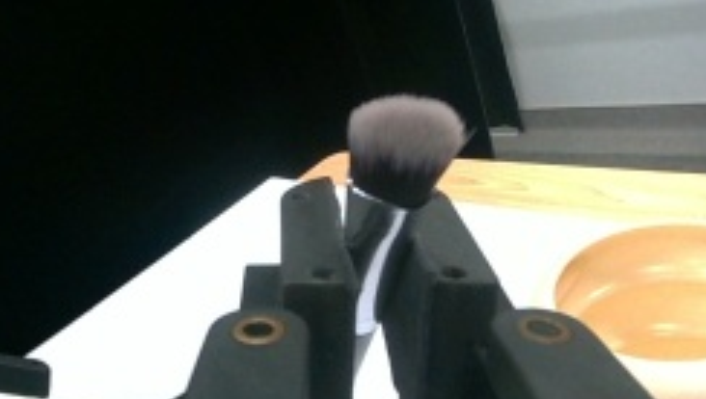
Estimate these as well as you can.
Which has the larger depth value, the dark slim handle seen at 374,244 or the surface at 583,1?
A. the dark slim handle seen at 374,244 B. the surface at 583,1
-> B
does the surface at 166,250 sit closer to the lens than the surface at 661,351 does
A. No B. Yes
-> A
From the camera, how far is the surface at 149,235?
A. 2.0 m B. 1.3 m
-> B
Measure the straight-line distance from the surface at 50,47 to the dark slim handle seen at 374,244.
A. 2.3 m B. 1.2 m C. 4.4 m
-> B
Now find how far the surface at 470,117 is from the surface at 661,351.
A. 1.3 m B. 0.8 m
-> A
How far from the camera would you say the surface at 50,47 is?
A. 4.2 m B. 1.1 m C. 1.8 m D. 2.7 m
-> B
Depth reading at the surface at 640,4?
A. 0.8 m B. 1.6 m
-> B
